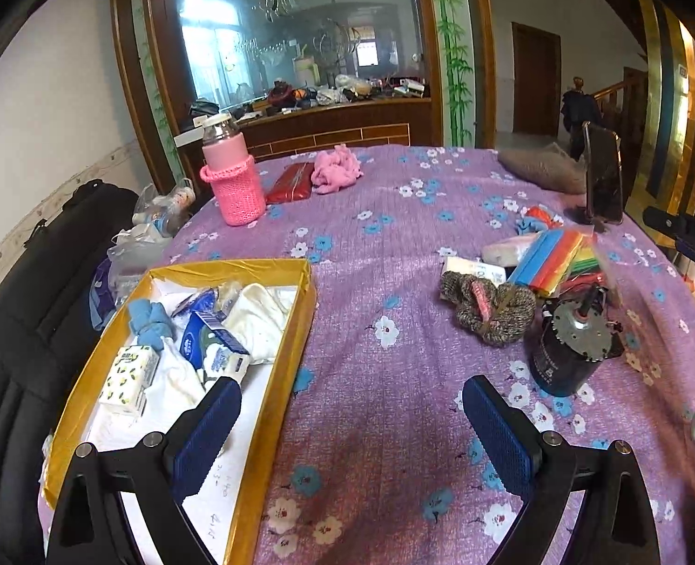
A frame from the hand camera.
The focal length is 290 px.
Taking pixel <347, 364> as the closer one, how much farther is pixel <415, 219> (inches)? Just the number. 6.2
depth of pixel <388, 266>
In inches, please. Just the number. 11.8
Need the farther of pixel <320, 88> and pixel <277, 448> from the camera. pixel <320, 88>
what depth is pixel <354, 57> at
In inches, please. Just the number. 38.5
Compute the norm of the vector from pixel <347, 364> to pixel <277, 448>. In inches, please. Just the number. 3.4
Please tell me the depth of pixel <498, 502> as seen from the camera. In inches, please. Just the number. 4.8
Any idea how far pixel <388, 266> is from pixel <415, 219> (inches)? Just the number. 4.5
